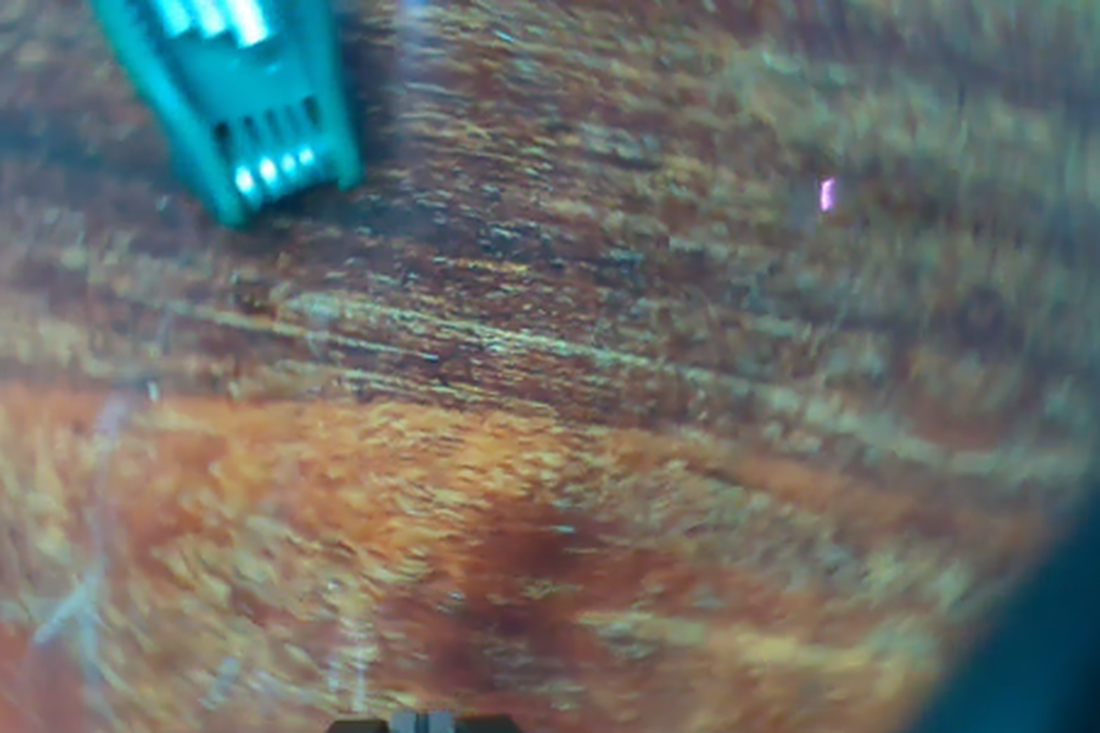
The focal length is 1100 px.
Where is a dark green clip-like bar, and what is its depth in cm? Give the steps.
Position in the image: (232, 62)
Edge pixels: (156, 115), (342, 81)
Apparent size = √((342 − 156)² + (115 − 81)²) = 189 px
Real size ≈ 4.1 cm
Depth = focal length × real size / apparent size = 1100 × 4.1 / 189 = 23.9 cm
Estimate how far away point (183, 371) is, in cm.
26.1
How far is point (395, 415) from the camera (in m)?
0.273
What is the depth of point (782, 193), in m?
0.287
